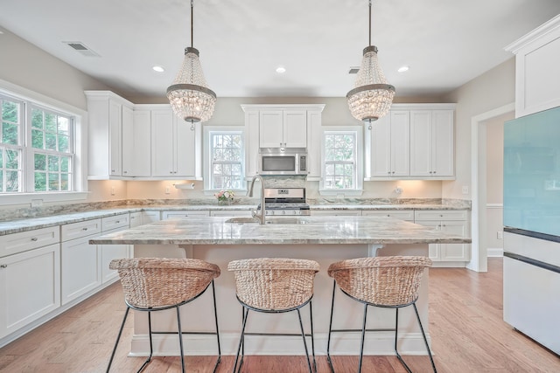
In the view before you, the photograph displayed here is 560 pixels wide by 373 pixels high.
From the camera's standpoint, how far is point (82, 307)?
8.73 feet

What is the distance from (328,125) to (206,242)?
3.51 m

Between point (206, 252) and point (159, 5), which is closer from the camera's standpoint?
point (206, 252)

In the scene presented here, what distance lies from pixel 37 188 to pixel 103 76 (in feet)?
5.79

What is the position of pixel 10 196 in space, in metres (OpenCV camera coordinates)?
(-2.65, 0.09, 2.50)

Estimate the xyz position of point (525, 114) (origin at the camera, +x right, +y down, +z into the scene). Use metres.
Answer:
(2.02, -0.59, 2.09)

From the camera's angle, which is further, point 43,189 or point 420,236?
point 43,189

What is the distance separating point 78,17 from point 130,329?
9.48 ft

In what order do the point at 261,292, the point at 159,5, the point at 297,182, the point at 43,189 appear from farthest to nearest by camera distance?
the point at 297,182 → the point at 43,189 → the point at 159,5 → the point at 261,292

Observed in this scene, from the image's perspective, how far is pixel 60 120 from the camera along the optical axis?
10.7 feet

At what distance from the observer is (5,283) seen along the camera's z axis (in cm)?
196

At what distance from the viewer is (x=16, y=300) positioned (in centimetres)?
203

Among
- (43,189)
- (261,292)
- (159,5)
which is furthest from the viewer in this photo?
(43,189)

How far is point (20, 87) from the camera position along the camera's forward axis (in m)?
2.59

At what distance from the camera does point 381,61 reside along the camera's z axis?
3152mm

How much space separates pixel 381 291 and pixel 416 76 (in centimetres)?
340

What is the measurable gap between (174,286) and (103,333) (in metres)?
1.42

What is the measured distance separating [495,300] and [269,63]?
3781 millimetres

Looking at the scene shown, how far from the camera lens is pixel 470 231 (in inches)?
148

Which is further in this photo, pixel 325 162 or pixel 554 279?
pixel 325 162

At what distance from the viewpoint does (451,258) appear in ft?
12.5

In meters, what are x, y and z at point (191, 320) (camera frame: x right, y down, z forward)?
(-0.65, 0.98, 1.85)

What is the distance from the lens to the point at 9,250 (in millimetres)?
1986
